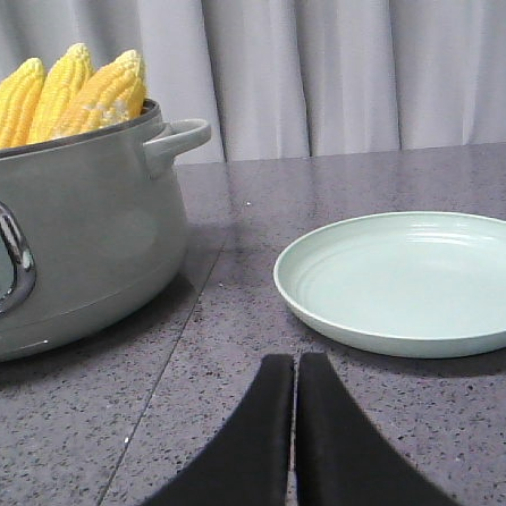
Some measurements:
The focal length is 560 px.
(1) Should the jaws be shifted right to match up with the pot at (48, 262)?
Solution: No
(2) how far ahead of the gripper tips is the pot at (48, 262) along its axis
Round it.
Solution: 20 cm
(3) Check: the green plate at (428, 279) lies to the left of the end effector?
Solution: No
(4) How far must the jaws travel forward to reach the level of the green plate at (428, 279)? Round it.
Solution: 27 cm
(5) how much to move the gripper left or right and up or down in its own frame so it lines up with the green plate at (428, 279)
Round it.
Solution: 10 cm right, 9 cm down
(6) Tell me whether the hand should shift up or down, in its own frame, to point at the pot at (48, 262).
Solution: Down
